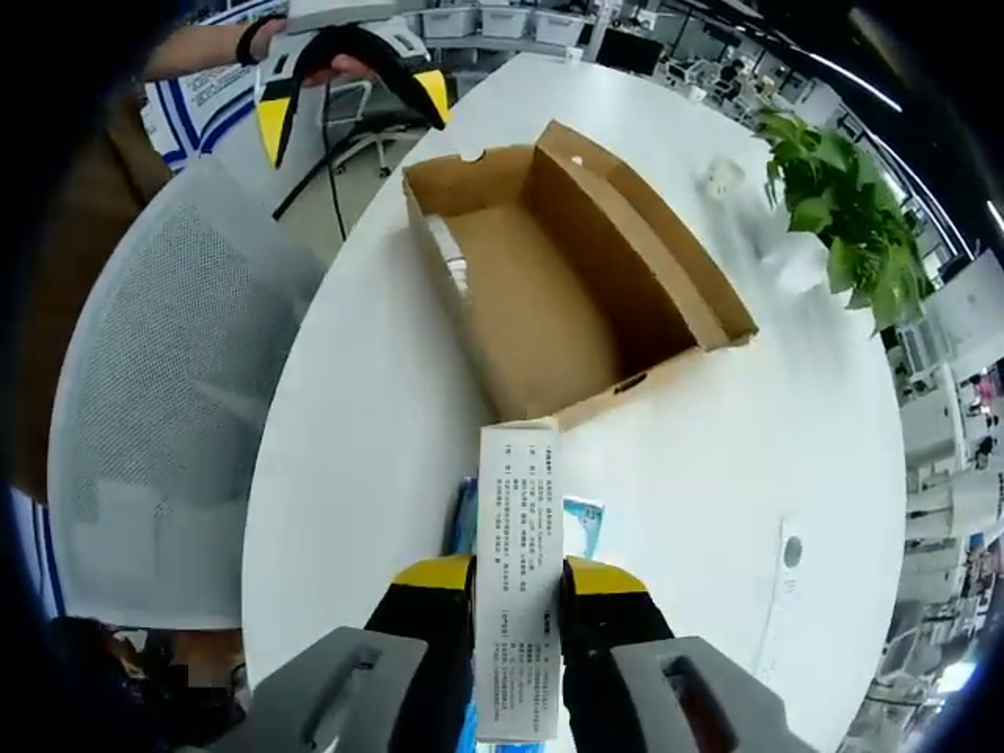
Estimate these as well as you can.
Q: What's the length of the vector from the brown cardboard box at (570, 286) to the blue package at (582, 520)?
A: 23.4 cm
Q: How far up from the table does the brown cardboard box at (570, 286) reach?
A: 8.9 cm
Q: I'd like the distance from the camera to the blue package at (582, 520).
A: 21.0 cm
